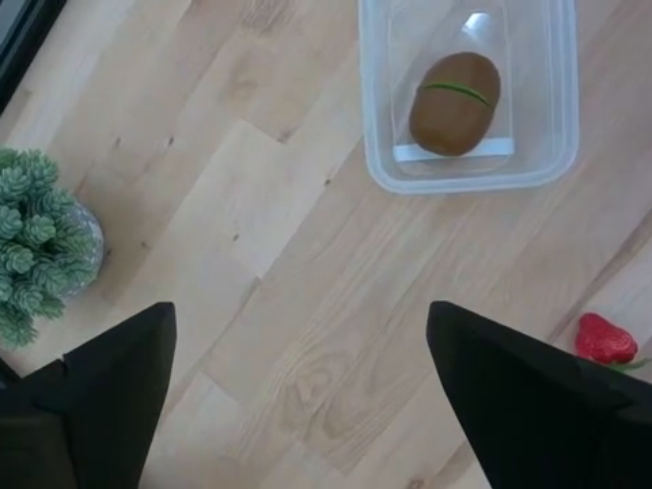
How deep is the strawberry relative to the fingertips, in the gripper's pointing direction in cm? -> 13.6 cm
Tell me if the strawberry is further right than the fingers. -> yes
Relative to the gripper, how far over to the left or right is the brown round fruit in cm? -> right 10.9 cm
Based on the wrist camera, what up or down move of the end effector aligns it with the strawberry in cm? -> down 9.3 cm
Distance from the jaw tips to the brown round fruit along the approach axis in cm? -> 19.2 cm
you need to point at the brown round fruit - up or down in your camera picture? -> up
